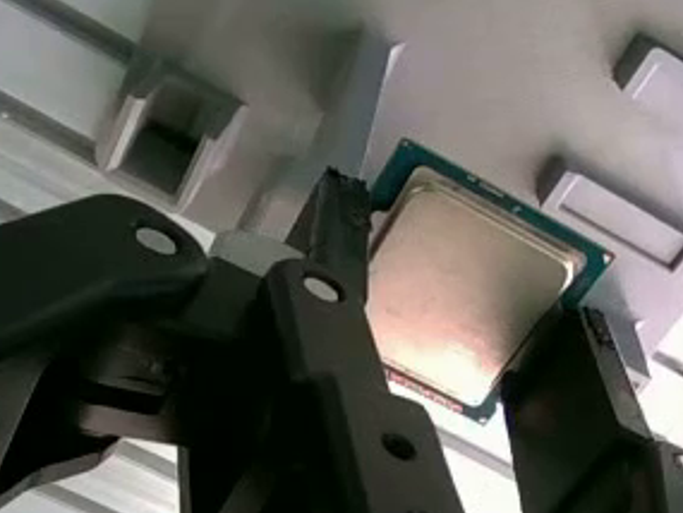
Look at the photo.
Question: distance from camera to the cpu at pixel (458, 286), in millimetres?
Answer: approximately 147 millimetres

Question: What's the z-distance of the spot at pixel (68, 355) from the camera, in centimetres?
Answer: approximately 10.4 centimetres

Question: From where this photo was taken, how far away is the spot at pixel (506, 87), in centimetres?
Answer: approximately 32.0 centimetres

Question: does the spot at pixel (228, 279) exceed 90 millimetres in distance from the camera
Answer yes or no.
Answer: yes

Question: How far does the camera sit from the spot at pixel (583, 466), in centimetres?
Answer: approximately 12.6 centimetres

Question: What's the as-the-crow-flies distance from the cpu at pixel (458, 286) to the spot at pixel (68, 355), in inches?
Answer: approximately 2.6 inches

